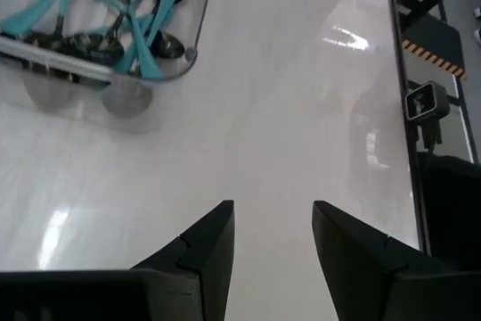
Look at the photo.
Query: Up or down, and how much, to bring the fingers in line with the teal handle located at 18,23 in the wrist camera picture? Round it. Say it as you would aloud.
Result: Up by eight centimetres.
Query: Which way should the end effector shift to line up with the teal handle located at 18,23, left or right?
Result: Left.
